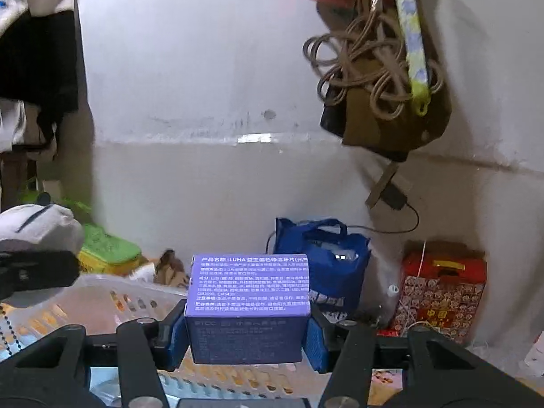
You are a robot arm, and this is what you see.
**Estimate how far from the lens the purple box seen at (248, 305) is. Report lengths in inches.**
~4.7 inches

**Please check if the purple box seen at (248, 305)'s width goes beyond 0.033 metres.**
yes

